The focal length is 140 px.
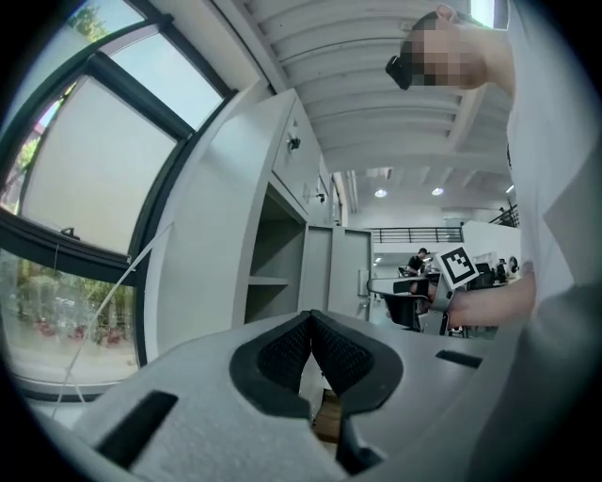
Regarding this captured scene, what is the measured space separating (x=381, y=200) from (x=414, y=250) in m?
2.700

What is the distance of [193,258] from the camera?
0.288m

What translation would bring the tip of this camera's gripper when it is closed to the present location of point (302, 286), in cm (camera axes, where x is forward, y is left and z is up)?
(34.5, 1.4, -9.8)

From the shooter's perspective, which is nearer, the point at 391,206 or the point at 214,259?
the point at 214,259

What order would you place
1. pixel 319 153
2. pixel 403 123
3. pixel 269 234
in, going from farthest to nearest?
pixel 403 123, pixel 319 153, pixel 269 234

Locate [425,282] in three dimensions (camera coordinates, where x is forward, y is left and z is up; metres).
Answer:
(0.206, -0.219, -0.076)

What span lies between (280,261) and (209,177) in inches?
14.99

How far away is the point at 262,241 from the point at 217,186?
30.5 centimetres

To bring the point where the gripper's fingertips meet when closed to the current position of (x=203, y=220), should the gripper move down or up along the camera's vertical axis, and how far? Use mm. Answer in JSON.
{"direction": "up", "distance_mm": 103}

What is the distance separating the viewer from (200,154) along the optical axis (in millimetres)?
512

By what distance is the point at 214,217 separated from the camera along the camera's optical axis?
290 mm

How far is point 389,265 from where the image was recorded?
6075mm

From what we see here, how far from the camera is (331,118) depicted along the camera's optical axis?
4.413 feet

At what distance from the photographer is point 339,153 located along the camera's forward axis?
176.1 cm

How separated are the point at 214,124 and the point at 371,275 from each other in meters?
1.129

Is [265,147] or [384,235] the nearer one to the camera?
[265,147]

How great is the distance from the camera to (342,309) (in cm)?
45.0

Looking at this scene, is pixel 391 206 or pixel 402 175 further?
pixel 391 206

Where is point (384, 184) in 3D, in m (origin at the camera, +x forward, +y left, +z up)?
(5.225, -3.308, 2.313)

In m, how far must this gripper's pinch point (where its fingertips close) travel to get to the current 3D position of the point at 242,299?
0.172

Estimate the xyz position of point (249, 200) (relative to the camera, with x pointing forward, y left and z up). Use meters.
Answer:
(0.257, 0.104, 0.076)

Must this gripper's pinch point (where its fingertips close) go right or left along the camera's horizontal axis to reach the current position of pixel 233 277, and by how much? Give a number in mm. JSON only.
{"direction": "left", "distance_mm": 127}

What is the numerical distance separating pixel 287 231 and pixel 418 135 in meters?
2.082

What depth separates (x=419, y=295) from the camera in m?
0.207

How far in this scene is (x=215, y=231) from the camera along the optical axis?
275mm

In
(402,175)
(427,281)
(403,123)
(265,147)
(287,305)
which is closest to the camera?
(427,281)

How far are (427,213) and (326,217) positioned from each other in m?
6.793
